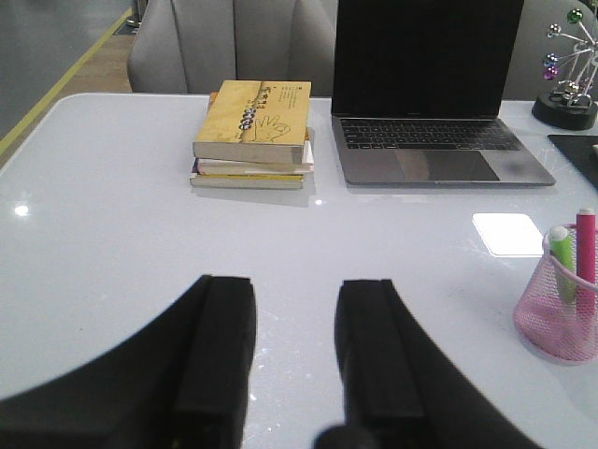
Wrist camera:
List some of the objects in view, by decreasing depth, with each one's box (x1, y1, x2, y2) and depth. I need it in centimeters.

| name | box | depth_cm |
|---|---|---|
| gray chair | [128, 0, 591, 99] | 103.6 |
| decorative ball ornament | [532, 0, 598, 130] | 81.8 |
| silver laptop | [332, 0, 555, 185] | 78.4 |
| yellow book | [193, 80, 311, 164] | 64.1 |
| yellow book | [190, 171, 303, 189] | 61.6 |
| pink mesh pen holder | [514, 224, 598, 363] | 41.1 |
| green marker | [548, 225, 576, 304] | 38.6 |

